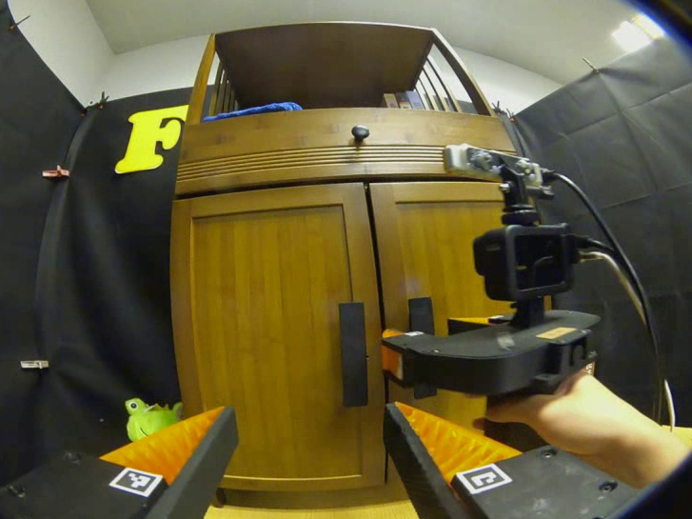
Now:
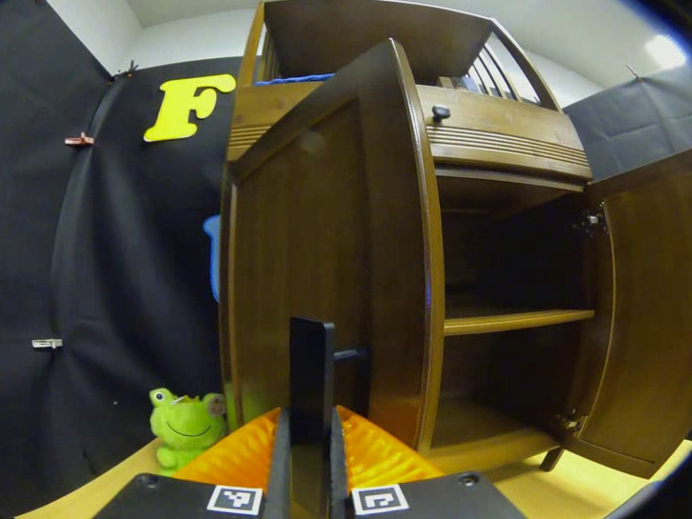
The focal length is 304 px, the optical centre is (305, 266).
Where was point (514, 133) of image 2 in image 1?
[438, 144]
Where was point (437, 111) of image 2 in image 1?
[357, 132]
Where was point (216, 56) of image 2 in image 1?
[181, 86]
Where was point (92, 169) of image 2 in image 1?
[69, 201]
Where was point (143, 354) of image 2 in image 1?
[123, 375]
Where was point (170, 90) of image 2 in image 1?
[138, 122]
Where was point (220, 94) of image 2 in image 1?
[183, 125]
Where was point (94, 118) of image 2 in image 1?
[69, 151]
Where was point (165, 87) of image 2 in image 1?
[133, 118]
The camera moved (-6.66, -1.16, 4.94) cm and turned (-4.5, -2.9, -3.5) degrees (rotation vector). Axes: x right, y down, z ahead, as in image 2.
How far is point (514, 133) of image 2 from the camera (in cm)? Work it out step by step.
In image 1: (438, 144)
Lens distortion: too large to triangulate
Depth by eye ≈ 33.7 cm
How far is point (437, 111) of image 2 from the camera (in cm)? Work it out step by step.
In image 1: (357, 132)
Lens distortion: too large to triangulate
Depth by eye ≈ 33.1 cm
